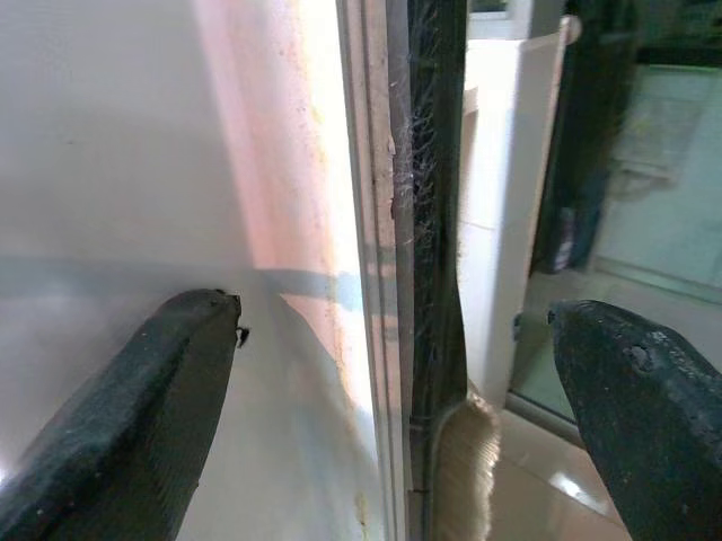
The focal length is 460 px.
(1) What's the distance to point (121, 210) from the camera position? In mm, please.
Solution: 83 mm
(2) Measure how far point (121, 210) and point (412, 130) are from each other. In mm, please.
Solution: 54 mm
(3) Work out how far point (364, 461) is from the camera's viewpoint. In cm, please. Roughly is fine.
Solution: 13 cm
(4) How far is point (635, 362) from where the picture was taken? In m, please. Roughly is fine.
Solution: 0.07 m
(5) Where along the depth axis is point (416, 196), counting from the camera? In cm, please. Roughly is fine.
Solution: 9 cm
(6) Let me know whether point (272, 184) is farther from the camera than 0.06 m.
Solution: Yes
